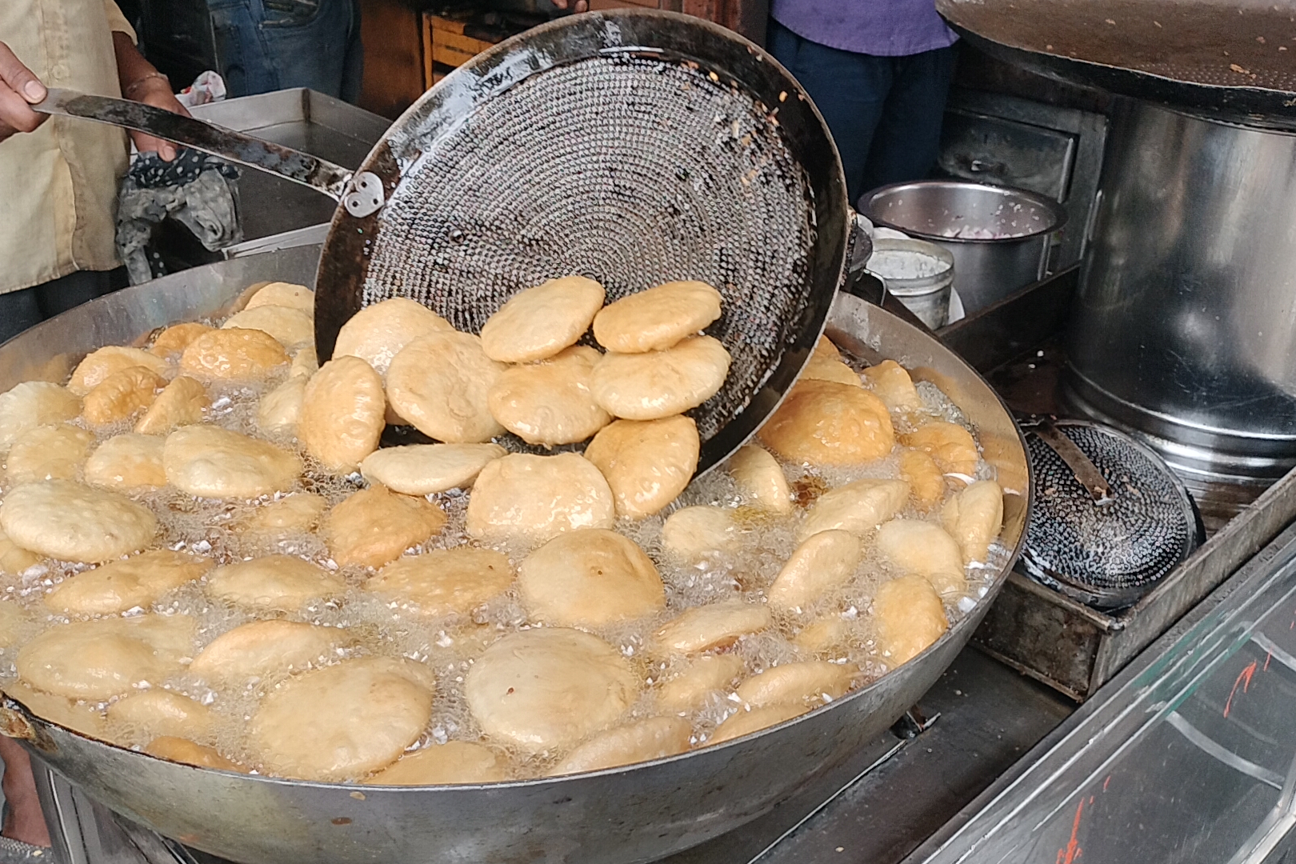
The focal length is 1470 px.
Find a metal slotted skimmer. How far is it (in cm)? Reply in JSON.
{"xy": [587, 190], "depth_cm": 123.2}
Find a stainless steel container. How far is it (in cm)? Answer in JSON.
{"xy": [974, 231], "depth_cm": 213.5}
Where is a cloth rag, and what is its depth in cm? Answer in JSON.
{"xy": [176, 200], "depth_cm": 168.9}
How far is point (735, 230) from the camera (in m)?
1.20
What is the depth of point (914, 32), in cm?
243.1
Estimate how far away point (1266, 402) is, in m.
1.41
